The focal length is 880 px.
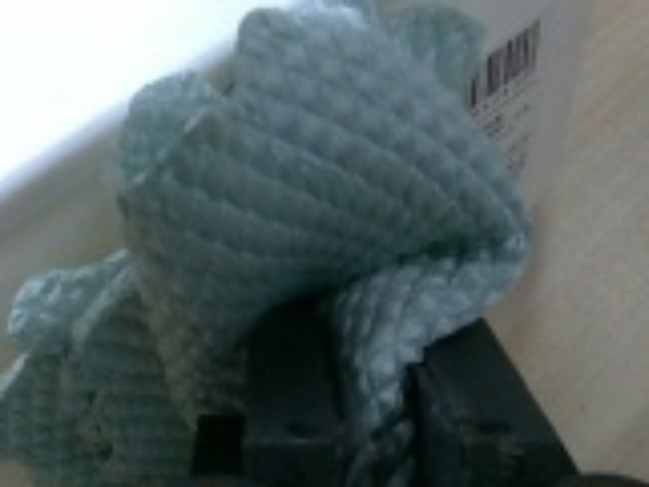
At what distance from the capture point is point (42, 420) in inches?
4.27

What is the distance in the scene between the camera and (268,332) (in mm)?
97

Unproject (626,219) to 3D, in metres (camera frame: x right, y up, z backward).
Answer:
(0.057, 0.004, -0.168)

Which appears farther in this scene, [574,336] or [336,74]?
[574,336]

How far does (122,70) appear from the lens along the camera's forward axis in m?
0.209

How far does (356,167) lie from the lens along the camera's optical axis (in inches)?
3.76

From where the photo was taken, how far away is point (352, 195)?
0.096 meters

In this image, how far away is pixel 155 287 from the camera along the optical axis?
0.308 feet

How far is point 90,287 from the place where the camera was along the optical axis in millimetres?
98

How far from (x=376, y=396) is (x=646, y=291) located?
8.7cm

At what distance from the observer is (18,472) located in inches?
4.54

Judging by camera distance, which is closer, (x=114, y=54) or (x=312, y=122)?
(x=312, y=122)

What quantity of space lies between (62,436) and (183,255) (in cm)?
3.8

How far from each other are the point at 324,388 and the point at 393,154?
0.091 feet

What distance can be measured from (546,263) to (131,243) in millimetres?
96

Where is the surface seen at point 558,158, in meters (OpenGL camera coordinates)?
(0.046, 0.016, -0.177)

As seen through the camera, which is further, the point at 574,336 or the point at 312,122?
the point at 574,336

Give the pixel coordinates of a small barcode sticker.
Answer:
(509, 66)
